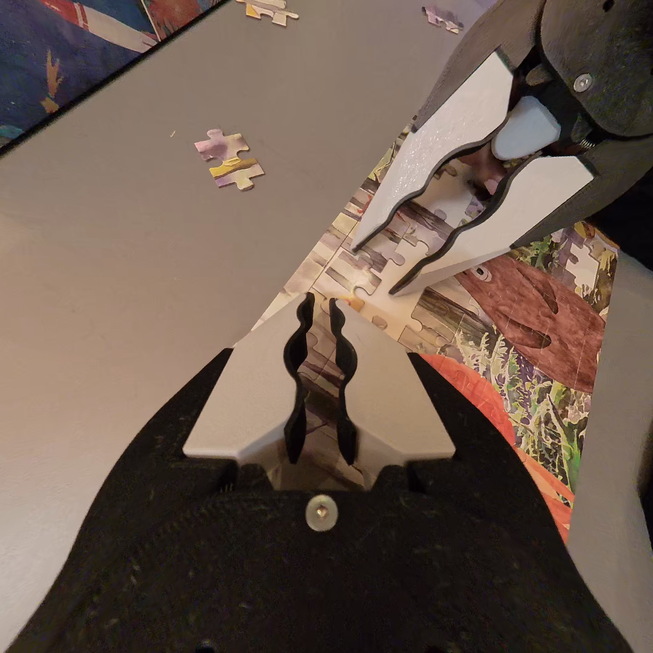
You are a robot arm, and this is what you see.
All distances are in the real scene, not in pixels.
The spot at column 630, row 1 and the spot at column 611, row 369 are 20.9 centimeters apart.
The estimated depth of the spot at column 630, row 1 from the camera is 10.0 centimeters.
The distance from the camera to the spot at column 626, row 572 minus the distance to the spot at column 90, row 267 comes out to 2.3 centimeters.
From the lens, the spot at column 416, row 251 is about 19.1 centimeters away.
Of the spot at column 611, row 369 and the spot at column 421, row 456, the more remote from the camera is the spot at column 611, row 369.
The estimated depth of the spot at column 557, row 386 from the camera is 18.7 centimeters.
